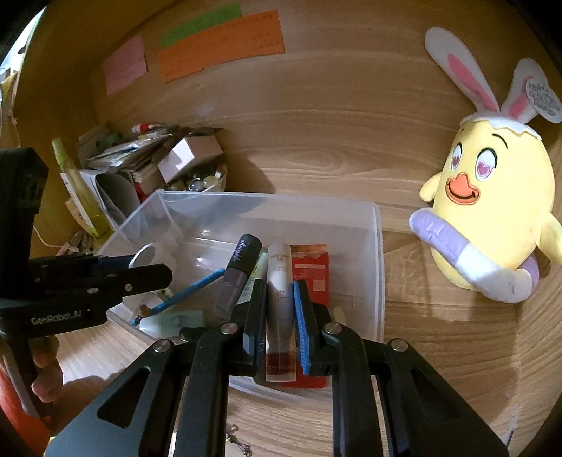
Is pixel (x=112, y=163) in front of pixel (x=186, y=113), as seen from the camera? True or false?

true

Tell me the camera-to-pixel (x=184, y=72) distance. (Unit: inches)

9.4 inches, roughly.

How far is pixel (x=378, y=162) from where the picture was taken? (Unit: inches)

Estimated at 10.0 inches.

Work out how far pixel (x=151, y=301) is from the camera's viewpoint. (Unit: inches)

Close to 8.4 inches.

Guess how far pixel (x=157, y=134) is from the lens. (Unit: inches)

Its depth is about 10.9 inches.

